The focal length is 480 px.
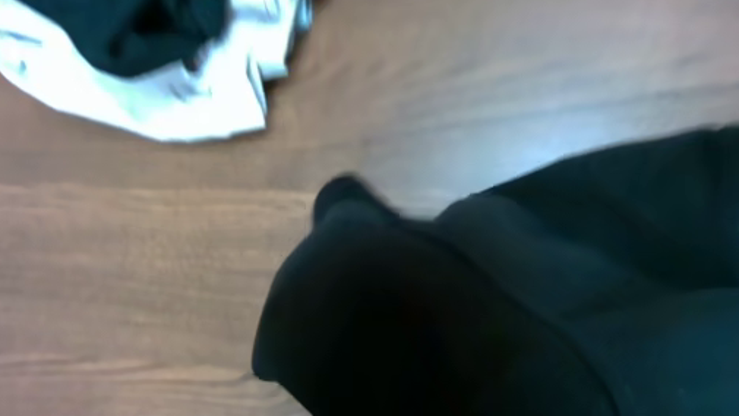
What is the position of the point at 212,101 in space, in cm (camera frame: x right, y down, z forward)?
(-13.2, -9.0, 41.3)

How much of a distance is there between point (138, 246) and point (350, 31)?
285 mm

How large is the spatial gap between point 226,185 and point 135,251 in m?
0.109

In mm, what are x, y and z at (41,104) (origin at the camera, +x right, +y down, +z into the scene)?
(-333, -105, 505)

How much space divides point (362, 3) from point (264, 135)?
0.152 m

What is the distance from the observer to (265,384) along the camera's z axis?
42.6cm

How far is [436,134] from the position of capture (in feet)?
1.371

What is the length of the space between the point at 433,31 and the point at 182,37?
210mm

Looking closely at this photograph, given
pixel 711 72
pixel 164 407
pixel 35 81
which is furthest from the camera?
pixel 164 407

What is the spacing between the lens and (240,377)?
431 mm

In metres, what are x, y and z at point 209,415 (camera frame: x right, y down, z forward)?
(-0.143, 0.187, 0.434)

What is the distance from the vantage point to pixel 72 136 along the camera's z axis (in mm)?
493

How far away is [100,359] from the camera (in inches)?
18.15

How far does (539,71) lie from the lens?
405 mm

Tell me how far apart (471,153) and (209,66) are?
9.05 inches

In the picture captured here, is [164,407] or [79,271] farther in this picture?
[79,271]

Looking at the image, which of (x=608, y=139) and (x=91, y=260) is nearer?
(x=608, y=139)

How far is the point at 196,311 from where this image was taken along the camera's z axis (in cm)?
44.6

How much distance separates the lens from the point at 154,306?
45.5cm

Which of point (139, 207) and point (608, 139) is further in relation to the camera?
point (139, 207)

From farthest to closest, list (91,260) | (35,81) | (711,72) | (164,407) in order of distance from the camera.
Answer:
(91,260), (164,407), (35,81), (711,72)

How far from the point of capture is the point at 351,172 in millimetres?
430
